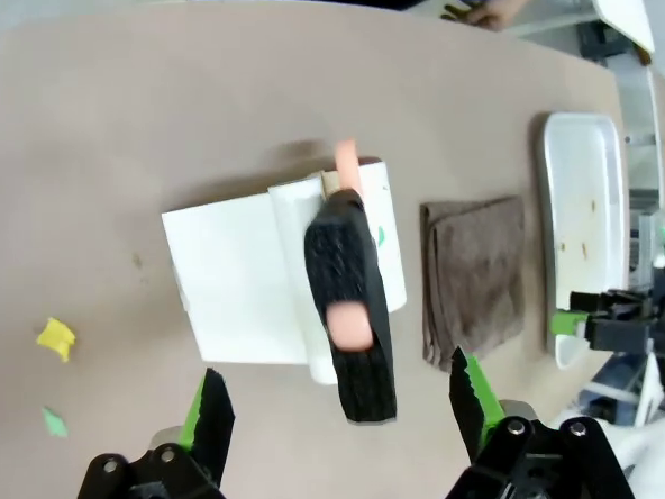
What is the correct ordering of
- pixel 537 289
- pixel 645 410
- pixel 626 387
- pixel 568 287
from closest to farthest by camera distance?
1. pixel 537 289
2. pixel 568 287
3. pixel 645 410
4. pixel 626 387

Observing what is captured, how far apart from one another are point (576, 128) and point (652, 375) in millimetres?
1788

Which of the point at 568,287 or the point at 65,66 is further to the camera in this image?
the point at 568,287

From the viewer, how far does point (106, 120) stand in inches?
8.52

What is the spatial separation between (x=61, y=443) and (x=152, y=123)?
222 millimetres

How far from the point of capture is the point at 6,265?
18.9 cm

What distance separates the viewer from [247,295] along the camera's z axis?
231 millimetres

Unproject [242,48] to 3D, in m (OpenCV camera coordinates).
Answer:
(-0.064, -0.142, 0.259)

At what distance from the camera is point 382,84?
1.074 ft

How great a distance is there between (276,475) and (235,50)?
33.5 cm

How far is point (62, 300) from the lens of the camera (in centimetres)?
21.1

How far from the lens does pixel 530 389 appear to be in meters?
0.525

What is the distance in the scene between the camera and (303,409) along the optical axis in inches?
12.31

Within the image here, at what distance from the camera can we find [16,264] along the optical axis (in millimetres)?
193

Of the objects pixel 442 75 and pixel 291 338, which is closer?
pixel 291 338

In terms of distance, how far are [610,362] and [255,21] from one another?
2601mm

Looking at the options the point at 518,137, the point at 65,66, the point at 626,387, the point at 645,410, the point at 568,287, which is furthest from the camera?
the point at 626,387

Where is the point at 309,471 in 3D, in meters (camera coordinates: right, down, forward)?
(-0.021, 0.196, 0.322)

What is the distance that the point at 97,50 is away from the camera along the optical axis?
0.206 meters

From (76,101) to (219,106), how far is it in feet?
0.314

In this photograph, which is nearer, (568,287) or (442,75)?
(442,75)

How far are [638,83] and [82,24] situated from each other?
398.4 cm

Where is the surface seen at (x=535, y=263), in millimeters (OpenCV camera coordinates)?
(265, 16, 486)
